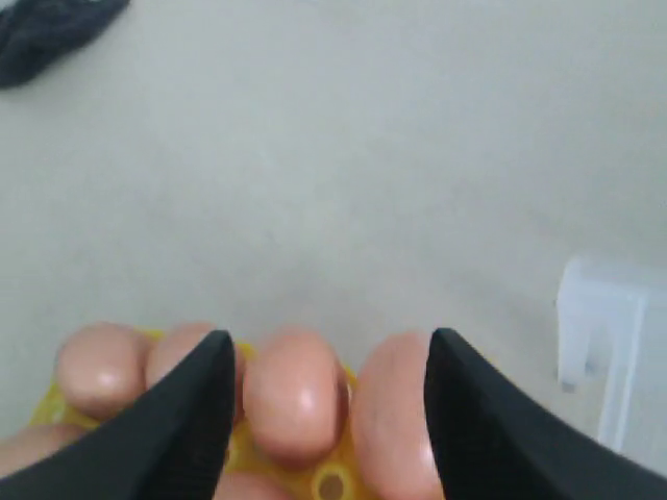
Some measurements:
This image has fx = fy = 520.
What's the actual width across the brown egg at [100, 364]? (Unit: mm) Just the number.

40

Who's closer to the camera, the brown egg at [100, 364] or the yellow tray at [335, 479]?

yellow tray

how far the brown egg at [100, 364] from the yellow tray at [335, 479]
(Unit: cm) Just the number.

11.4

